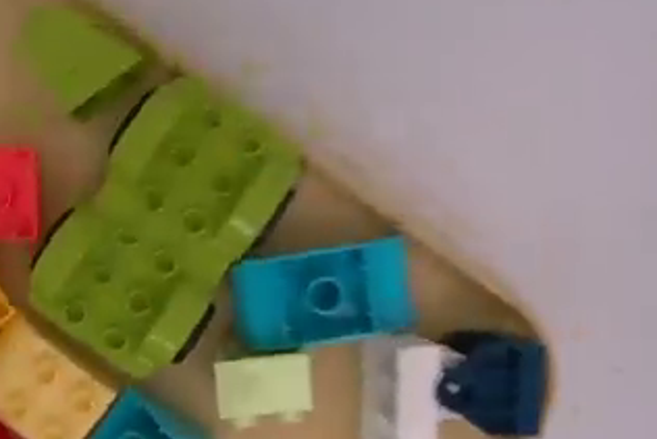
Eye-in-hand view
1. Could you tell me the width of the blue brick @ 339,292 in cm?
about 3.2 cm
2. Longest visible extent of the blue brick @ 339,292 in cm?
about 6.1 cm
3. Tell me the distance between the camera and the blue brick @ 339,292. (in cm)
about 28.3 cm
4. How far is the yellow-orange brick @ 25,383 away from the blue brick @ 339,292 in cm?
about 11.4 cm
